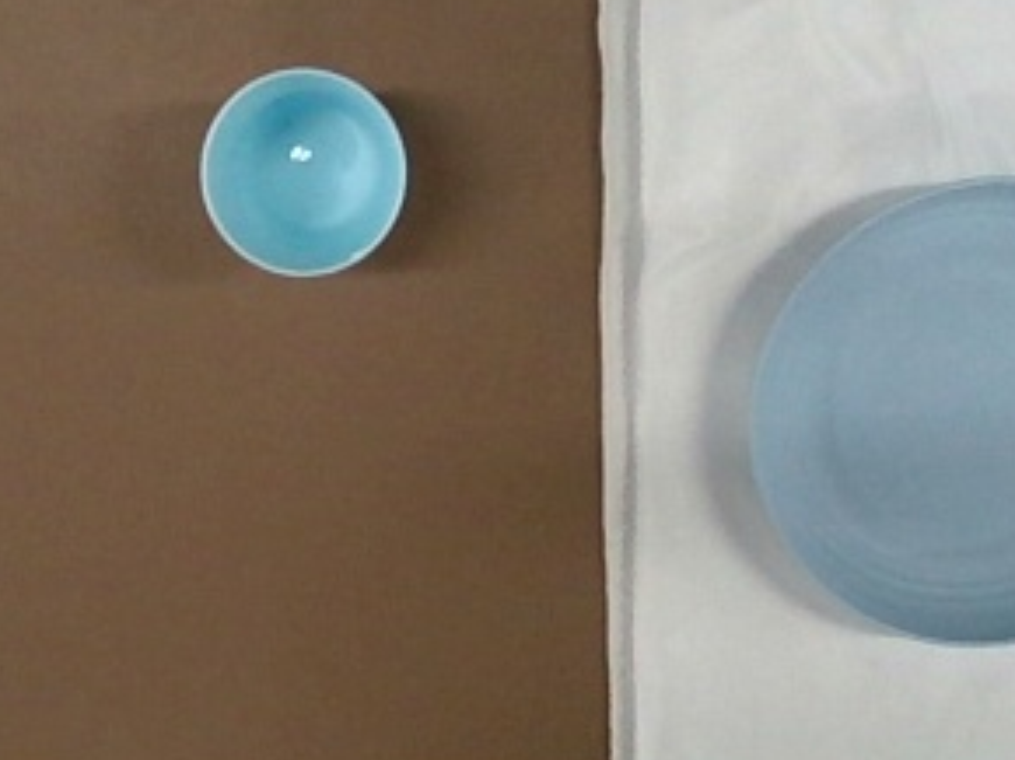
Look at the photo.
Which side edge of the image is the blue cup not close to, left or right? right
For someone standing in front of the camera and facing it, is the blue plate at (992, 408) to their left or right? left
